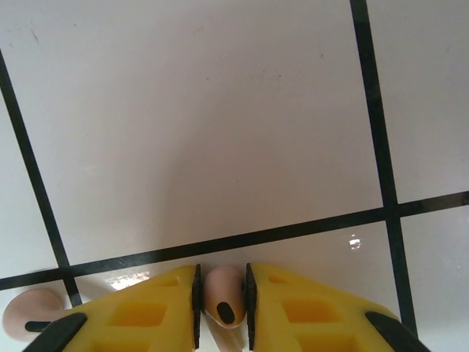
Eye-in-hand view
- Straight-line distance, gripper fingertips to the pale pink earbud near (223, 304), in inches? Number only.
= 0.3
